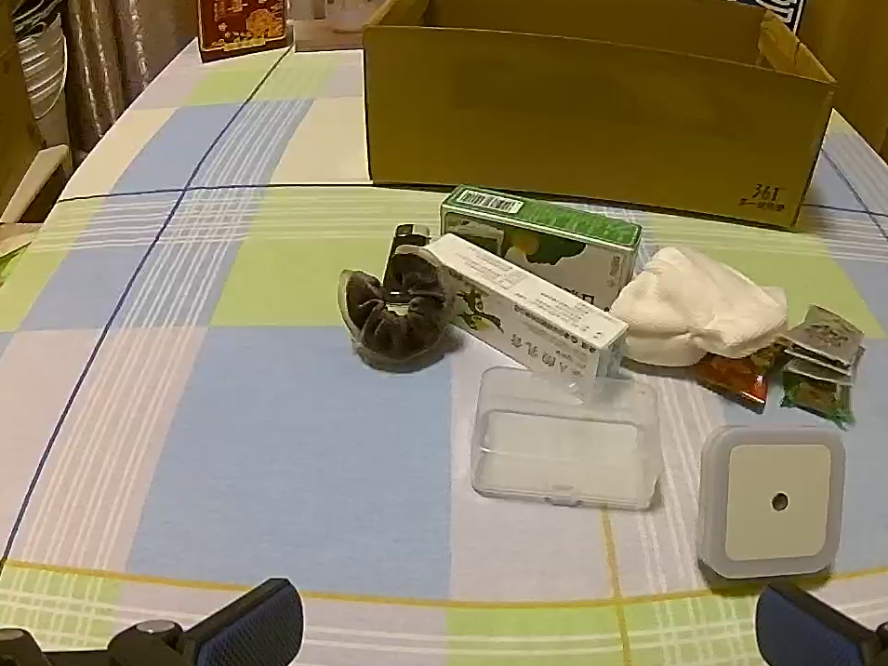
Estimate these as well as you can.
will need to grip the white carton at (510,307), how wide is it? Side to side, the width of the white carton at (510,307) is about 4.5 centimetres.
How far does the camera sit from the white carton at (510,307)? The z-distance from the camera to the white carton at (510,307) is 36.8 centimetres.
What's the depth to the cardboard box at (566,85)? The scene depth at the cardboard box at (566,85) is 44.3 centimetres.
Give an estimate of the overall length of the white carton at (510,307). The actual length of the white carton at (510,307) is close to 10.9 centimetres.
